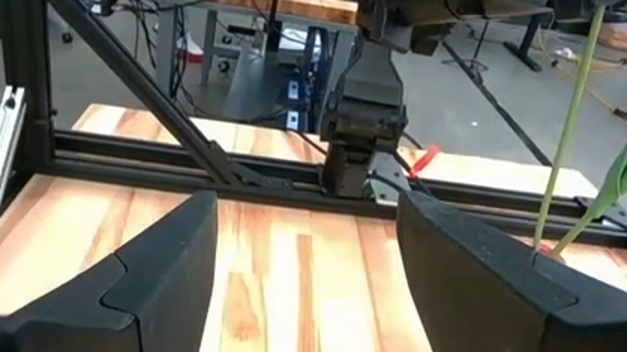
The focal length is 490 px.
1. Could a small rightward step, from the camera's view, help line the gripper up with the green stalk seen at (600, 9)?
Yes.
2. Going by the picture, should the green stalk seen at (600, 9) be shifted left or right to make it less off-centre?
Left.
